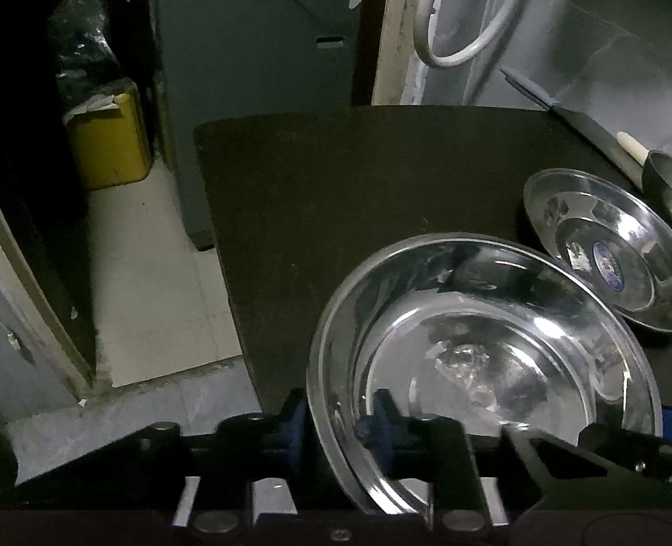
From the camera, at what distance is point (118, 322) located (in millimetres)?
1023

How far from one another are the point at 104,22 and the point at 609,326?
1.541 meters

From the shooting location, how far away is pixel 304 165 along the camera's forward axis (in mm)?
295

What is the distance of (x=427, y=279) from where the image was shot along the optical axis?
0.650 feet

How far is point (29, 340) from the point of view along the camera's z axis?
0.665 meters

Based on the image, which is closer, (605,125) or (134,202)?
(605,125)

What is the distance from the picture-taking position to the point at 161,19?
0.700 meters

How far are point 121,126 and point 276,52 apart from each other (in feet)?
2.217

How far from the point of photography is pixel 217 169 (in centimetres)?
28.2

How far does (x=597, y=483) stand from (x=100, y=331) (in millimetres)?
1161

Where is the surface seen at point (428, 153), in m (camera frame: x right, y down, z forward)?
(0.075, -0.098, 0.326)

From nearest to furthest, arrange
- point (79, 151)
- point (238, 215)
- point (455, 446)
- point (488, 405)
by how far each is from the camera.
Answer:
point (455, 446) → point (488, 405) → point (238, 215) → point (79, 151)

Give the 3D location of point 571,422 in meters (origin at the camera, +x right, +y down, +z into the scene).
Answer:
(0.110, 0.069, 0.165)

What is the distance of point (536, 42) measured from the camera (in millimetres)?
495

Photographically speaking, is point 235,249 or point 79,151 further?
point 79,151

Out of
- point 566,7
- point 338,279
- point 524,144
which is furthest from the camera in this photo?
point 566,7

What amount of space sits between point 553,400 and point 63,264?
4.435 ft

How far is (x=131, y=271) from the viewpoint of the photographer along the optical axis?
3.753ft

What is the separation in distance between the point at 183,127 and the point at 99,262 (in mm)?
542

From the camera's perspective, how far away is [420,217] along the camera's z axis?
267mm

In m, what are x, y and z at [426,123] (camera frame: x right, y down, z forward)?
(0.083, -0.139, 0.365)

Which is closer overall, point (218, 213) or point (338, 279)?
point (338, 279)

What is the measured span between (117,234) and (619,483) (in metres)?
1.418
